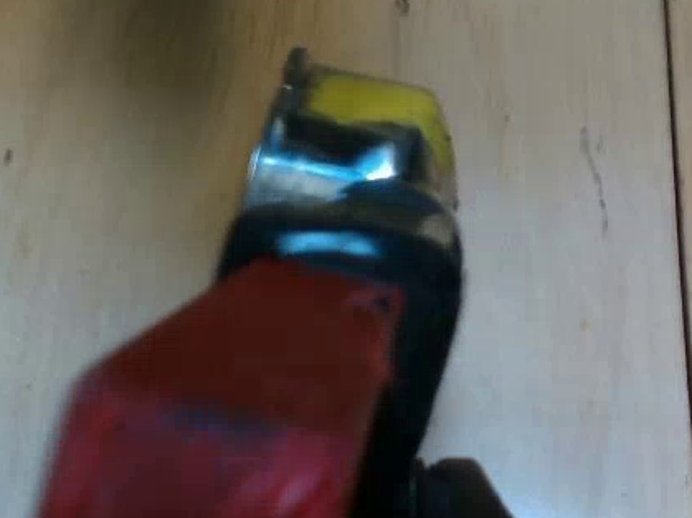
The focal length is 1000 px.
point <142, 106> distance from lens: 28cm
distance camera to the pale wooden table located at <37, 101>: 28cm
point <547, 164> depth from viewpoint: 26cm
